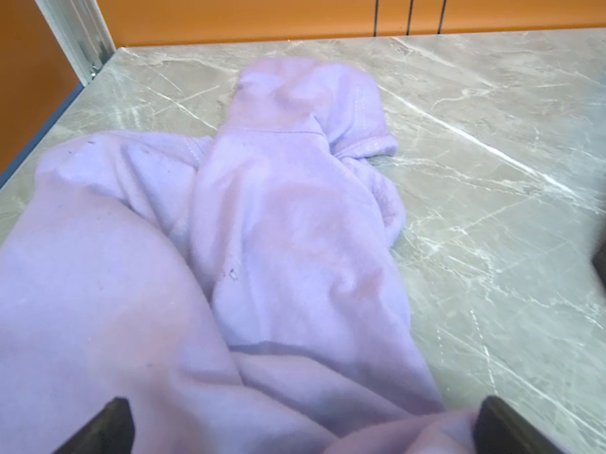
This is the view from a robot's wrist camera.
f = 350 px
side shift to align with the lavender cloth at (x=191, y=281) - Left by 0.050 metres.
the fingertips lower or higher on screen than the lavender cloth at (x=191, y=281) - Lower.
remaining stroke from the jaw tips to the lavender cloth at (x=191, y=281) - 0.067 metres.
